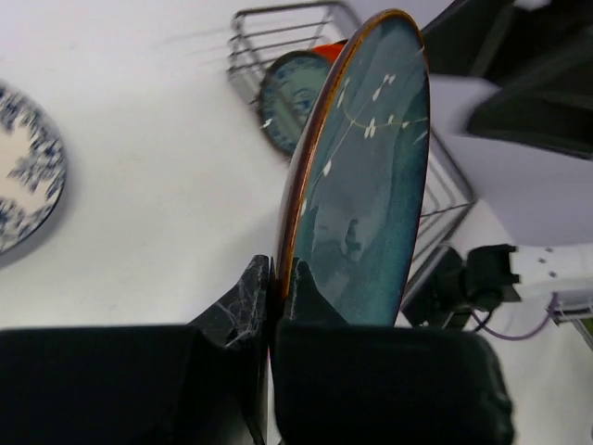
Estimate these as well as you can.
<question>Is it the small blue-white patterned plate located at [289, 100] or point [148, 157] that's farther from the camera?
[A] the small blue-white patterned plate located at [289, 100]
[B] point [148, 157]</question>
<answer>[A]</answer>
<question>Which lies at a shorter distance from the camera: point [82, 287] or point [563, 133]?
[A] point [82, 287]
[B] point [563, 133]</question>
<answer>[B]</answer>
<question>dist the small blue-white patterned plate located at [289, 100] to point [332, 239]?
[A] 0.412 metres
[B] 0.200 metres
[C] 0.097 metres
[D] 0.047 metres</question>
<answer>[A]</answer>
